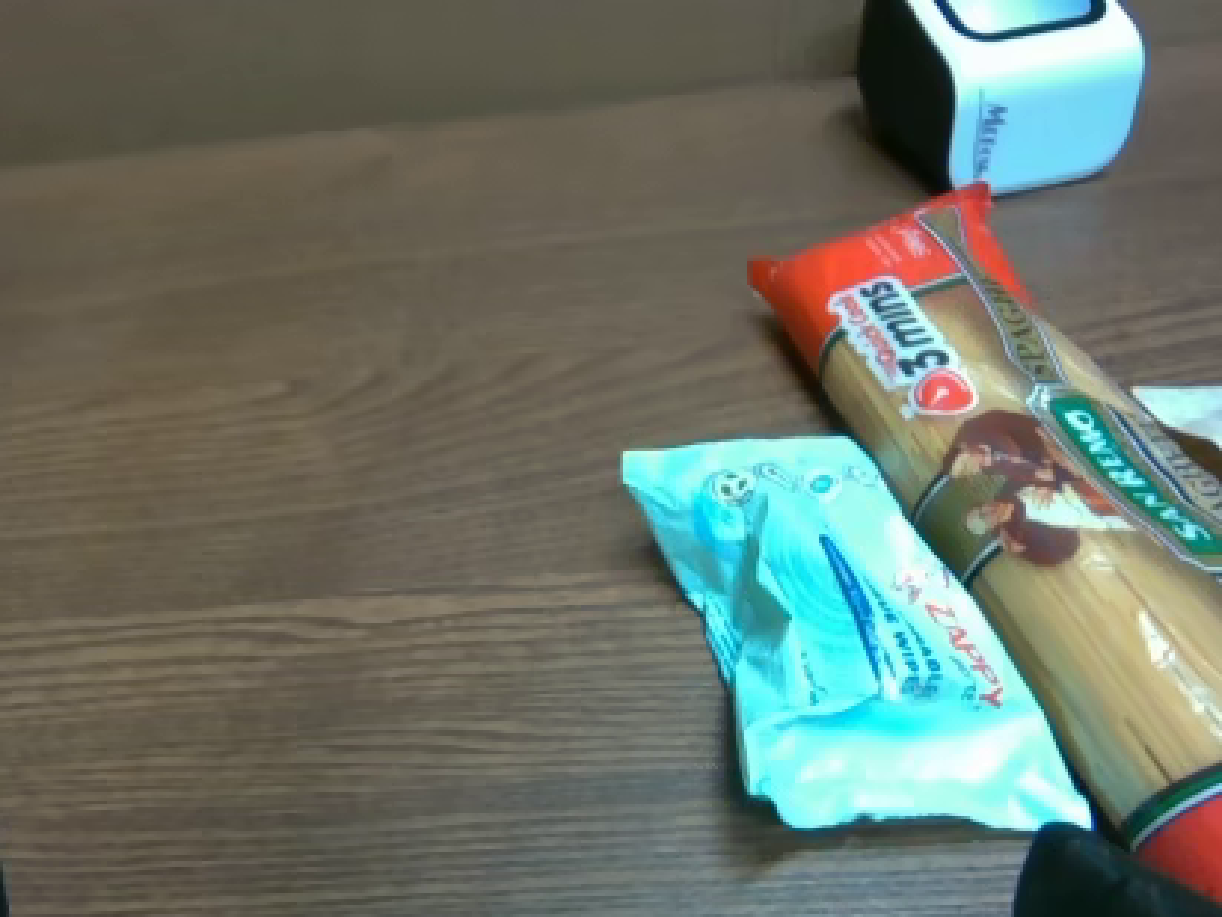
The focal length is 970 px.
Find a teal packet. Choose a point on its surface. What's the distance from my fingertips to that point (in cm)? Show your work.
Where the fingertips would meet: pixel (481, 878), depth: about 9.5 cm
Teal packet: pixel (891, 722), depth: about 23.4 cm
Forward = object depth - fingertip depth = 23.4 - 9.5 = 13.9 cm
Right of the fingertips: about 9.9 cm
Down from the fingertips: about 1.1 cm
Distance = sqrt(forward^2 + right^2 + down^2) = sqrt(13.9^2 + 9.9^2 + 1.1^2) = 17.1 cm
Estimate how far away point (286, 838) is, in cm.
25.4
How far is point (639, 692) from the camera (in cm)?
27.4
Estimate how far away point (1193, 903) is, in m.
0.073
